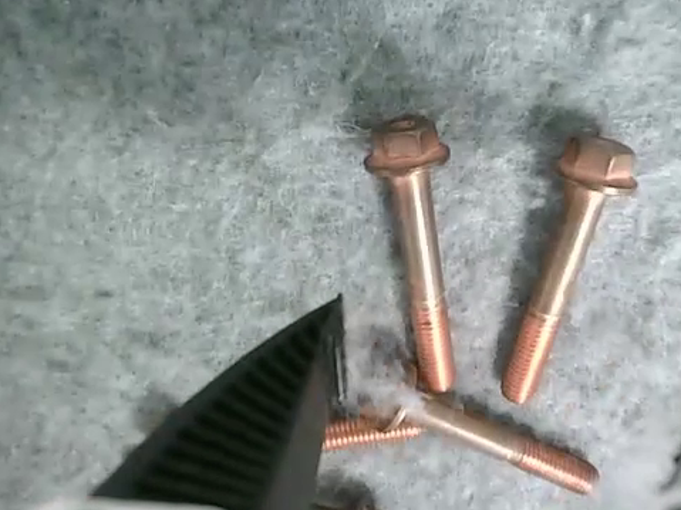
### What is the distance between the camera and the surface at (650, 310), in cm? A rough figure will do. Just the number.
17

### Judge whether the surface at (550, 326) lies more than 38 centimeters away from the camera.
Nope.

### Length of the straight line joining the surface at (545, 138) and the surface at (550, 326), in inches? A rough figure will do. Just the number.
2

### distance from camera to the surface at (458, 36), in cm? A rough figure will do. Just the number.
15

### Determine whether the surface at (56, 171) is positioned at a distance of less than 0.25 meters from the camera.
Yep.

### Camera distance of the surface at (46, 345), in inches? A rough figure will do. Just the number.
7

